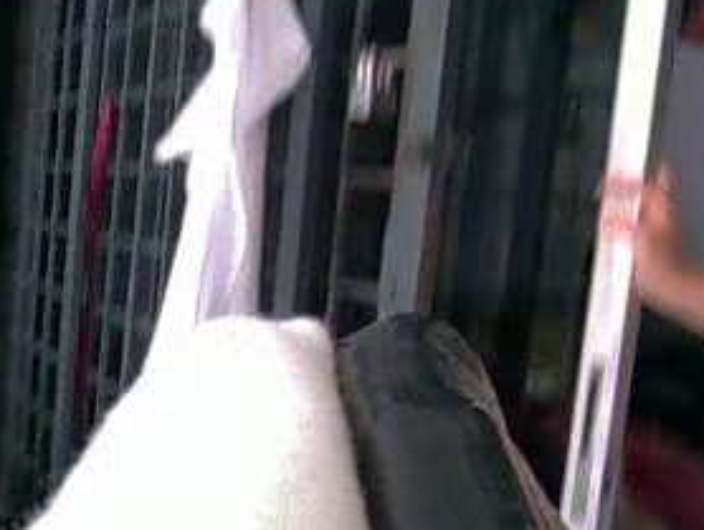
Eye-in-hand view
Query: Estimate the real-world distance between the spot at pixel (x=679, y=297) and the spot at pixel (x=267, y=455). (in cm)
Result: 119.1
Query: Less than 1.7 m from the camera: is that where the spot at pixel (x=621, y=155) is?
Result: Yes
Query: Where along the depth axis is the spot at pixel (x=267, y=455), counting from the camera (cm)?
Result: 6.9
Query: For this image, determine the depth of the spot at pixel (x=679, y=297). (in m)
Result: 1.201
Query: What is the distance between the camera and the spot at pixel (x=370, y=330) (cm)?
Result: 9.3
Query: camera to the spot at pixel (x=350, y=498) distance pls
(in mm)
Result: 70
